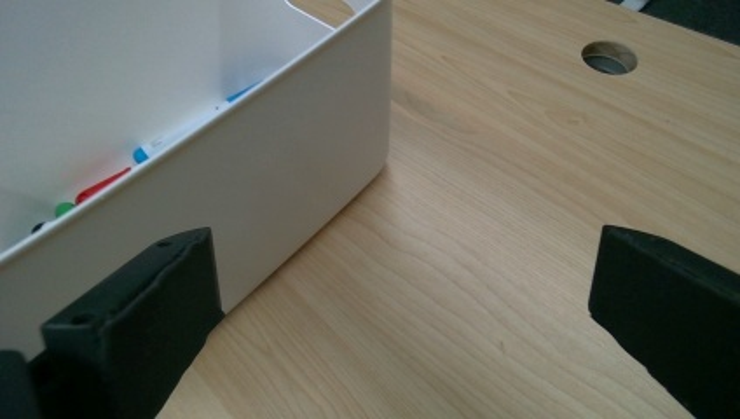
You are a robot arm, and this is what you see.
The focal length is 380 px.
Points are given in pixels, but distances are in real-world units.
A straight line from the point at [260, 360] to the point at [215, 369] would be 2.8 cm long.
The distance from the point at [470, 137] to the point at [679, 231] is 16.4 cm.
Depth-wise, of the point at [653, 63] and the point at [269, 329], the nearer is the point at [269, 329].
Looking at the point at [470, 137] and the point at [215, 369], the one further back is the point at [470, 137].
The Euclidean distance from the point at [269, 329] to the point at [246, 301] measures 2.6 cm.
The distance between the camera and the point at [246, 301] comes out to 25.6 cm.
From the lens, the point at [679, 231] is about 26.6 cm away.
